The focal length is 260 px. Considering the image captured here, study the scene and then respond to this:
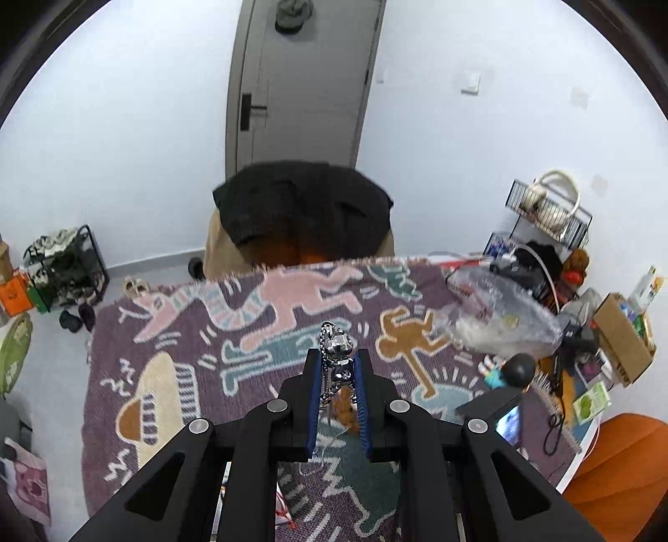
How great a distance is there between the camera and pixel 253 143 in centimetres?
129.2

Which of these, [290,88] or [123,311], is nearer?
[123,311]

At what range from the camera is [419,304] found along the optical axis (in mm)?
514

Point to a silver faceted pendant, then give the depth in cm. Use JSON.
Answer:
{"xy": [336, 349], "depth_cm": 11.7}

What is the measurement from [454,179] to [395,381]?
94.6 cm

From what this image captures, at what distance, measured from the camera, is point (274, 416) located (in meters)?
0.073

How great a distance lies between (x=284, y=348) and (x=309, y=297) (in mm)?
127

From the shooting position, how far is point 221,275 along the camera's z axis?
1.945 feet

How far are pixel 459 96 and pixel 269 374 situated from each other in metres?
1.209

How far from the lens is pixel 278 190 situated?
587 mm

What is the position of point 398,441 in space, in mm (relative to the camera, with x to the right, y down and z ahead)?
(19, 46, 66)

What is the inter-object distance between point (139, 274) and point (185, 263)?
378 millimetres

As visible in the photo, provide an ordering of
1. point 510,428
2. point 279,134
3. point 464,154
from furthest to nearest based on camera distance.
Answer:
point 279,134 > point 464,154 > point 510,428

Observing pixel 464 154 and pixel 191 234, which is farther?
pixel 191 234

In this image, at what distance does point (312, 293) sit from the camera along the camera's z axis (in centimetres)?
48.8

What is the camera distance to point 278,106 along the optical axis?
46.93 inches

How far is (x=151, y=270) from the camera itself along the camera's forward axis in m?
1.481

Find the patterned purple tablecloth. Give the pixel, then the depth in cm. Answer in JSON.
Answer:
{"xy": [175, 334], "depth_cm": 36.6}

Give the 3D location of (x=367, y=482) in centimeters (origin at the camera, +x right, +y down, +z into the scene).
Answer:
(3.8, 23.5, 24.8)
